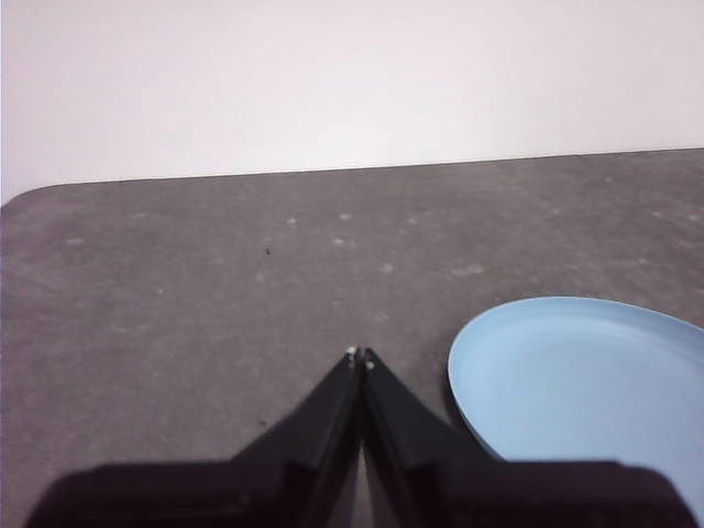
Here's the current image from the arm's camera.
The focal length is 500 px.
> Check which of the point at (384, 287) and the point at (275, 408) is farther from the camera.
Of the point at (384, 287) and the point at (275, 408), the one sitting further away is the point at (384, 287).
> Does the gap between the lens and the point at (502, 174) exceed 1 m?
no
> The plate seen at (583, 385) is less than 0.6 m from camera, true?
yes
